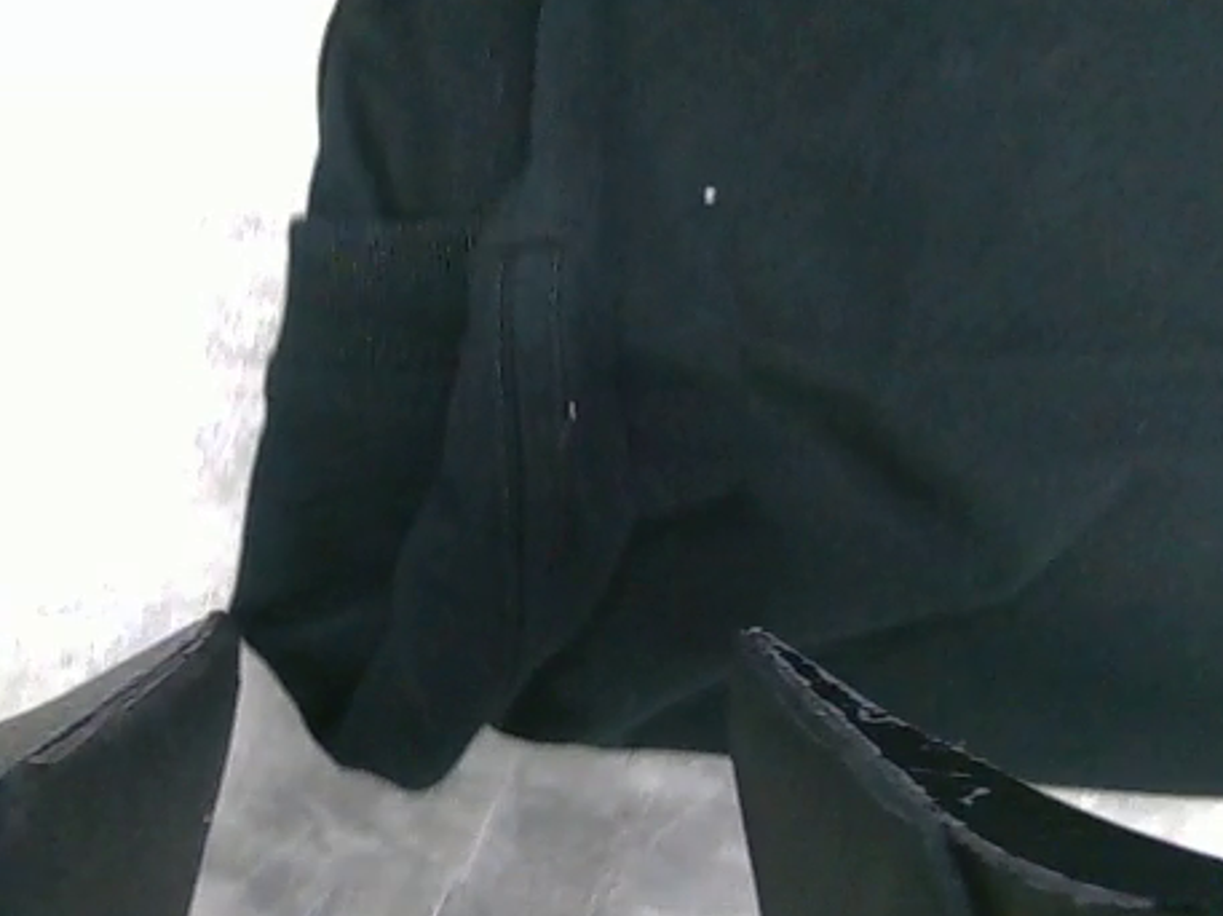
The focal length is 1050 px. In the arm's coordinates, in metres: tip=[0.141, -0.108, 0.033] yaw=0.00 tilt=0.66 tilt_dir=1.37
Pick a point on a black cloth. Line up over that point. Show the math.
Black cloth: pixel (860, 266)
Spot straight below the gripper: (465, 607)
Error right in the picture ≈ 0.064 m
Error up in the picture ≈ 0.054 m
Picture right, in the arm's axes = (cos(yaw), sin(yaw)) = (cos(0.00), sin(0.00)) = (1.000, 0.000)
Picture up, in the arm's axes = (-sin(yaw), cos(yaw)) = (0.000, 1.000)
Move = error right × picture right + error up × picture up = 0.064 × (1.000, 0.000) + 0.054 × (0.000, 1.000) = (0.064, 0.054) m
Target = tip + move = (0.141, -0.108) + (0.064, 0.054) = (0.205, -0.054) m
Distance to move = √(0.064² + 0.054²) = 0.084 m
Already lined up (within 0.02 m)? 0.084 ≥ 0.02, so no
